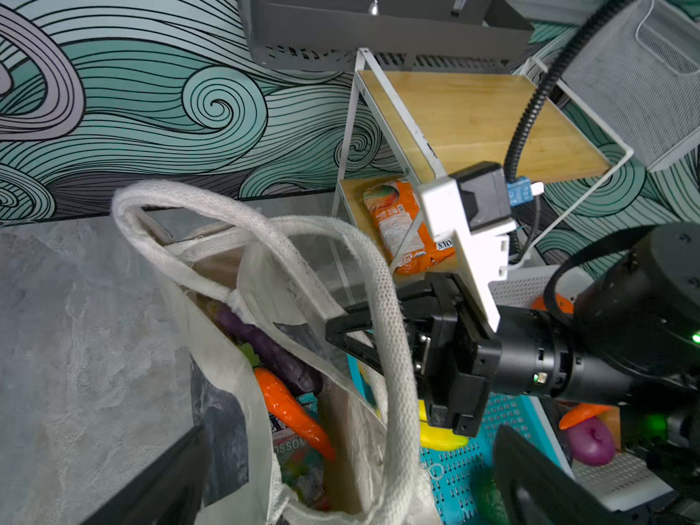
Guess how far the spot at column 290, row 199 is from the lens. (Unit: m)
about 0.695 metres
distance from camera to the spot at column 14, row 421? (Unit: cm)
about 39.4 centimetres
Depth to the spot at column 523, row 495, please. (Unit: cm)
about 7.8 centimetres
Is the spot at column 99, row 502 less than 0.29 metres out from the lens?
nope
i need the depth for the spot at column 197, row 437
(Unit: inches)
about 3.3 inches
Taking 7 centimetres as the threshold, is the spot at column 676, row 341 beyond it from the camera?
yep
